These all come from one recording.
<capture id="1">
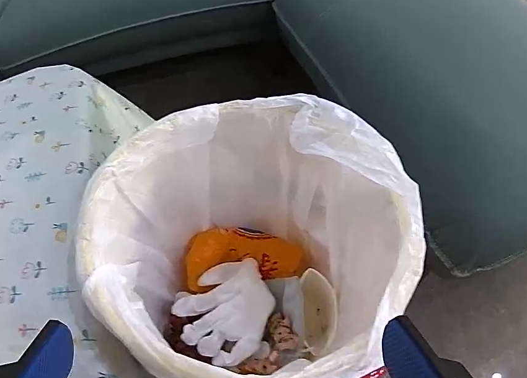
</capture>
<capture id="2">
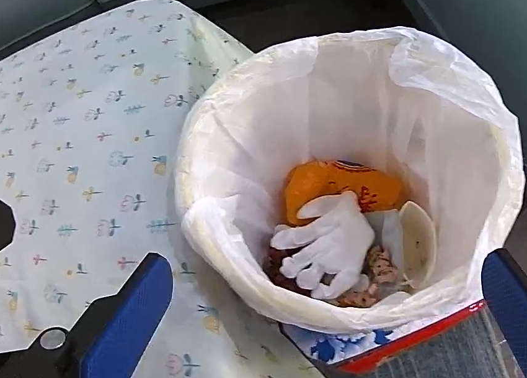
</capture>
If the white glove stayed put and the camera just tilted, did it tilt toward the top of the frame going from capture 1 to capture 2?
No
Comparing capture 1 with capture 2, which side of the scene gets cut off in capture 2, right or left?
Right
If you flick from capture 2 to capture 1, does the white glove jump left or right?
Left
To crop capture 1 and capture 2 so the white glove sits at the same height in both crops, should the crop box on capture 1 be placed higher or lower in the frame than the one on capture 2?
Lower
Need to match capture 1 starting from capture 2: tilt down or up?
Up
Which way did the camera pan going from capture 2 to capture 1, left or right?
Right
